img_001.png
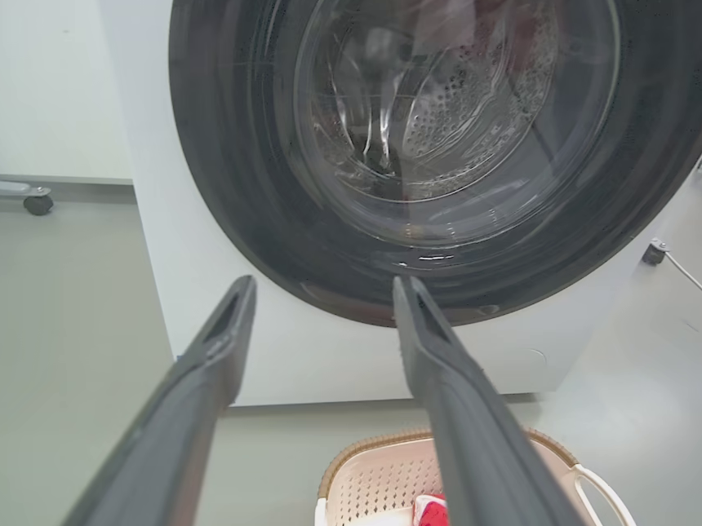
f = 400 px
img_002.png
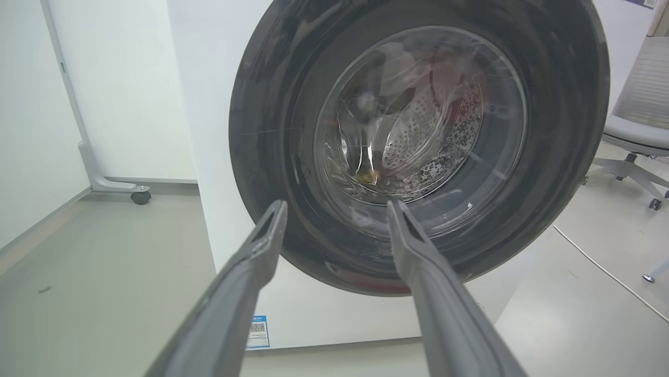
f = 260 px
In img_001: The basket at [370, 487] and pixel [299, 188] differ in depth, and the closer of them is pixel [299, 188].
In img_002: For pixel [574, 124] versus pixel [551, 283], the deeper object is pixel [551, 283].
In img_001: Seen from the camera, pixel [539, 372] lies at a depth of 663 mm.
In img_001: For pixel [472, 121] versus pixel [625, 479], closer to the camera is pixel [472, 121].
